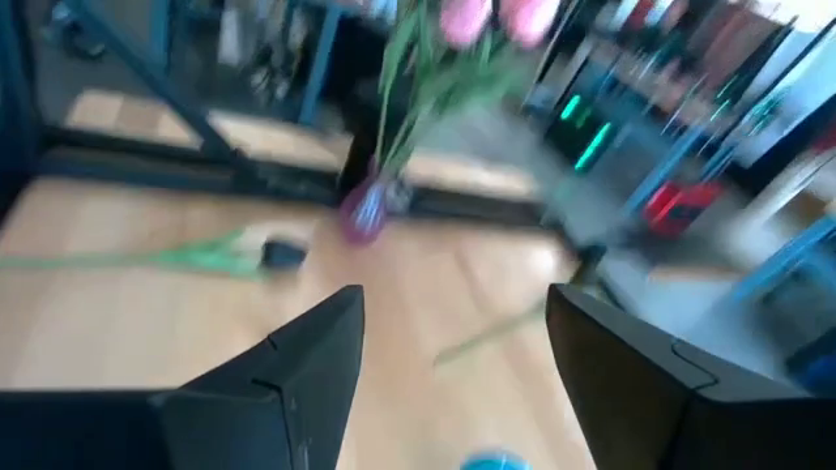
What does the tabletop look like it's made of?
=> It looks like light-coloured wood.
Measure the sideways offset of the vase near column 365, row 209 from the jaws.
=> left: 7.4 cm
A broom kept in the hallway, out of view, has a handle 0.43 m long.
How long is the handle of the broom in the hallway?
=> The broom's handle is 0.43 m long.
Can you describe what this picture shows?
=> A blurry view past two dark gripper fingers shows a light tabletop with pink flowers in a purple vase, a green stem with a dark tip lying to the left, and a cluttered room behind.
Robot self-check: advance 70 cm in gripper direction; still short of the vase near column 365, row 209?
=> no
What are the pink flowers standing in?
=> A small purple vase
